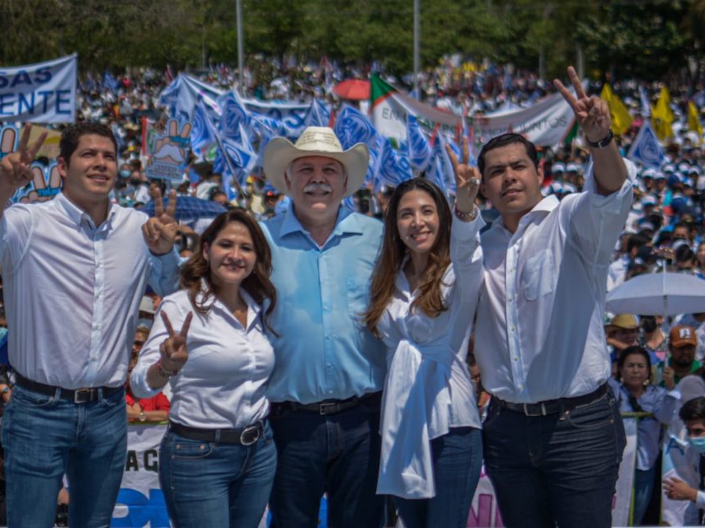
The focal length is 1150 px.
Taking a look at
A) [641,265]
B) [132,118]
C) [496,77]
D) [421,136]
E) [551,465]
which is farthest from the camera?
[496,77]

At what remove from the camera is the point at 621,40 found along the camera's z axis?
50074 millimetres

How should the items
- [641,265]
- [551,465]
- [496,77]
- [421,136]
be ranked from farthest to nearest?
1. [496,77]
2. [421,136]
3. [641,265]
4. [551,465]

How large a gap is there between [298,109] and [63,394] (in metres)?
13.7

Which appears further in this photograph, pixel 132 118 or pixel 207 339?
pixel 132 118

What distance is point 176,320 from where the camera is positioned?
366 centimetres

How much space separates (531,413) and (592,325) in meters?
0.34

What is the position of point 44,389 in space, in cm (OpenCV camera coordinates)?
(-99, 40, 366)

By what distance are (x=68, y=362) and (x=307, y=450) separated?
0.82 m

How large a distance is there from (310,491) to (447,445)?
0.49 meters

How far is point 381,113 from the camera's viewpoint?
613 inches

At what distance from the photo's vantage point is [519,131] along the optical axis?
1632 cm

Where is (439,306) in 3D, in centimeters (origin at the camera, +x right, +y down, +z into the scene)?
(28, 13, 365)

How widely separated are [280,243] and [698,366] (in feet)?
13.4

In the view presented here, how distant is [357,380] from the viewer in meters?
3.77

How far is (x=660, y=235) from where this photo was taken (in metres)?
12.2

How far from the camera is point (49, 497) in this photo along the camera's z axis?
3.67m

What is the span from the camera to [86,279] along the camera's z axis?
12.2 feet

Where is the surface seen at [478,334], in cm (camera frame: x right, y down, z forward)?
(41, 23, 375)

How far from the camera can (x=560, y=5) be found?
55689 millimetres

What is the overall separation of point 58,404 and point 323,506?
2.60 m

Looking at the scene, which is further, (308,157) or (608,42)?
(608,42)

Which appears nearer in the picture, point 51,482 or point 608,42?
point 51,482
